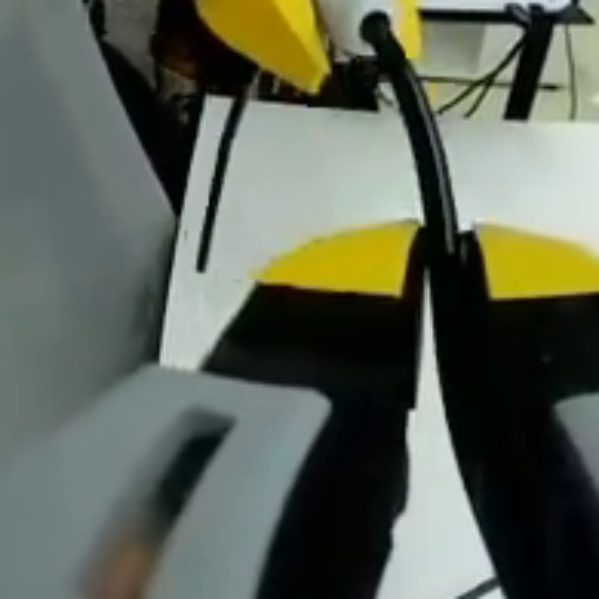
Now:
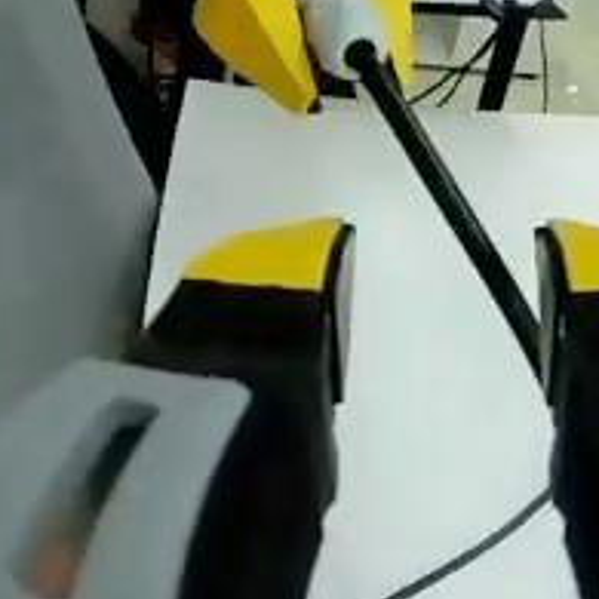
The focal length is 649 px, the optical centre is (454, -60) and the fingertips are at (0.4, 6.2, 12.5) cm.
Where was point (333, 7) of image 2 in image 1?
out of view
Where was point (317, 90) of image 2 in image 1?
[330, 64]
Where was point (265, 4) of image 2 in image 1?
out of view
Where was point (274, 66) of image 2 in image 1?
[286, 41]
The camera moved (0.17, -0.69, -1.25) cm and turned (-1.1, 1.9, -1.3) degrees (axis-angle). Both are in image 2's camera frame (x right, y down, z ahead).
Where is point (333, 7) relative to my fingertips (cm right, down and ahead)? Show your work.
Match in image 1: out of view, so can't triangulate
Depth by eye ≈ 16.9 cm
Right of the camera = (x - centre x) · depth / focal length = (333 - 454) · 16.9 / 649 = -3.2 cm
Down from the camera = (y - centre y) · depth / focal length = (7 - (-60)) · 16.9 / 649 = 1.7 cm
From the fingertips = (right, down, depth) - fingertips = (-3.2, 1.7, 16.9) - (0.4, 6.2, 12.5) = (-3.6, -4.5, 4.4) cm
Between the fingers? no
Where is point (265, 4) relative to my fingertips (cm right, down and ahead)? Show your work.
Match in image 1: out of view, so can't triangulate
Depth by eye ≈ 16.7 cm
Right of the camera = (x - centre x) · depth / focal length = (265 - 454) · 16.7 / 649 = -4.9 cm
Down from the camera = (y - centre y) · depth / focal length = (4 - (-60)) · 16.7 / 649 = 1.6 cm
From the fingertips = (right, down, depth) - fingertips = (-4.9, 1.6, 16.7) - (0.4, 6.2, 12.5) = (-5.3, -4.6, 4.2) cm
Between the fingers? no
